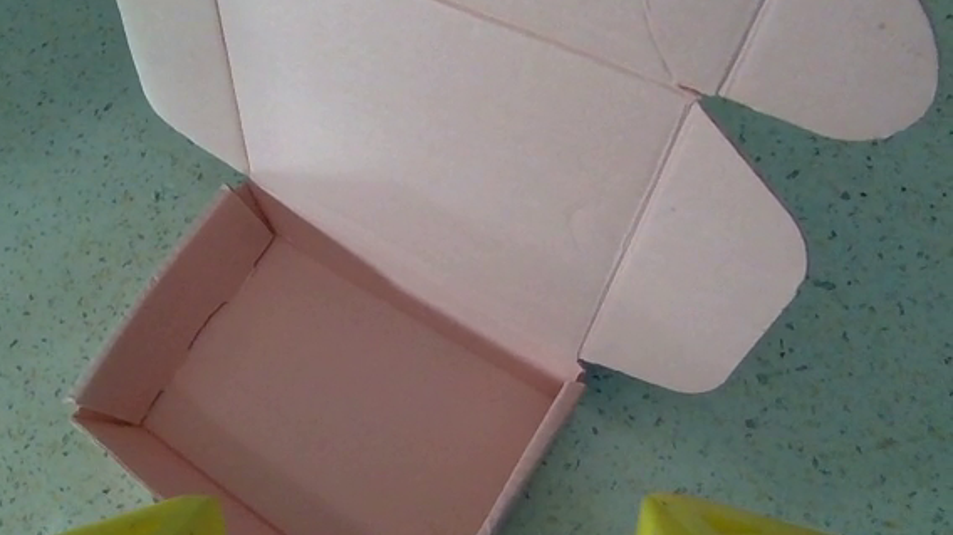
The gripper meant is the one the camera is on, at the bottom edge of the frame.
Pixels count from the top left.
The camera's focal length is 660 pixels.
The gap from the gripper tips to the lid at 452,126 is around 0.111 metres.
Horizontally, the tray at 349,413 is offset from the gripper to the left.
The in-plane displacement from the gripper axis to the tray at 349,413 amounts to 0.029 metres left and 0.089 metres down.
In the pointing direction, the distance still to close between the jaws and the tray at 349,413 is 0.142 metres.
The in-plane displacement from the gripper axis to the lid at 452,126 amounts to 0.007 metres right and 0.032 metres up.
